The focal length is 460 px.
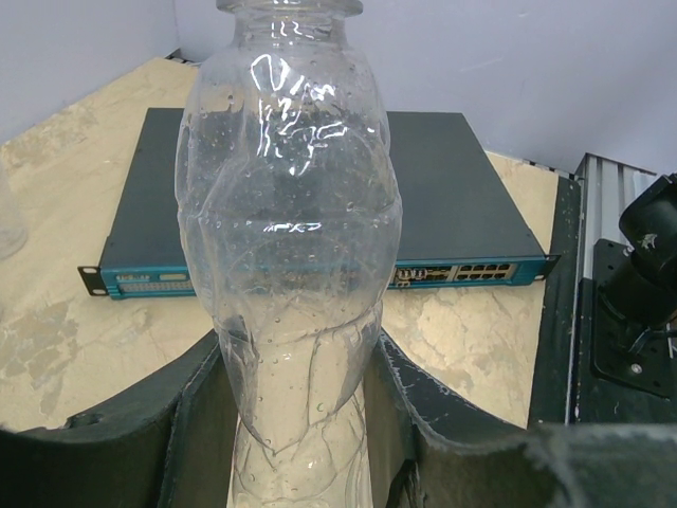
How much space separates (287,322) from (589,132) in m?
0.716

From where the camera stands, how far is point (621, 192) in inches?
25.34

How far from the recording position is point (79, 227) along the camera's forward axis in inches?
19.80

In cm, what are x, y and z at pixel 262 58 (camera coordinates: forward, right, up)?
(9.1, -1.5, 3.9)

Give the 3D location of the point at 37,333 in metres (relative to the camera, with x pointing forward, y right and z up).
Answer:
(0.406, -0.275, -0.073)

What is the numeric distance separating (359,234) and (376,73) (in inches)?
27.90

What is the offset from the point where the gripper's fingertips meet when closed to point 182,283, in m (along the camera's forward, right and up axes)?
(0.289, -0.140, -0.003)

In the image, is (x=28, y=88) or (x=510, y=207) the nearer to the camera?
(x=510, y=207)

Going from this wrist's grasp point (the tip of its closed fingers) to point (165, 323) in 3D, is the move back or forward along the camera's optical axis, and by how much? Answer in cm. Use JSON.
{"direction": "forward", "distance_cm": 28.0}

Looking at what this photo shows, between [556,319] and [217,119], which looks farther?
[556,319]

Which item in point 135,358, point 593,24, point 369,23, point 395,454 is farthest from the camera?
point 369,23

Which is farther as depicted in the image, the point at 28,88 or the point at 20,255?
the point at 28,88

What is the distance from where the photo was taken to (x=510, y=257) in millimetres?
475

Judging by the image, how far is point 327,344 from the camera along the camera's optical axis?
4.05 inches

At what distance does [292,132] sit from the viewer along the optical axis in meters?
0.091

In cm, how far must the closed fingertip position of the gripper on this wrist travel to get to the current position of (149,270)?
31.7

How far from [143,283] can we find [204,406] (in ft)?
1.209

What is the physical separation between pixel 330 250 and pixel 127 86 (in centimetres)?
76.8

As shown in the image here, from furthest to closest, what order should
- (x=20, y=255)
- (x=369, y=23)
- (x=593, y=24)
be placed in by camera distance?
(x=369, y=23)
(x=593, y=24)
(x=20, y=255)

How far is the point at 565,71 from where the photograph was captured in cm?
63.3

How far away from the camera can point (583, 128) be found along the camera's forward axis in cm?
67.3

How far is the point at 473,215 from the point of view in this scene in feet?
1.688

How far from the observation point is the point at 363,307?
104 millimetres

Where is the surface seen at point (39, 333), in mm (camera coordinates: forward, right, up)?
(406, -273, -73)

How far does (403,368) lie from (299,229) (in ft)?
0.131

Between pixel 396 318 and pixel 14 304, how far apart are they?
0.371m

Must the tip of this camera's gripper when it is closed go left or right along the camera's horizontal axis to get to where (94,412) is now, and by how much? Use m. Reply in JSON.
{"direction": "left", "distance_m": 0.032}
